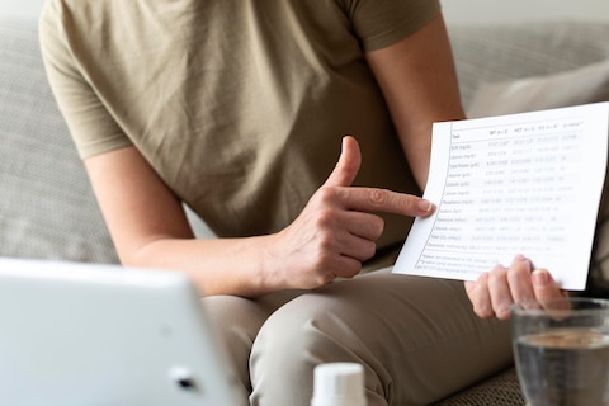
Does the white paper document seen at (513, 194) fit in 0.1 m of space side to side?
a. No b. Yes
a. No
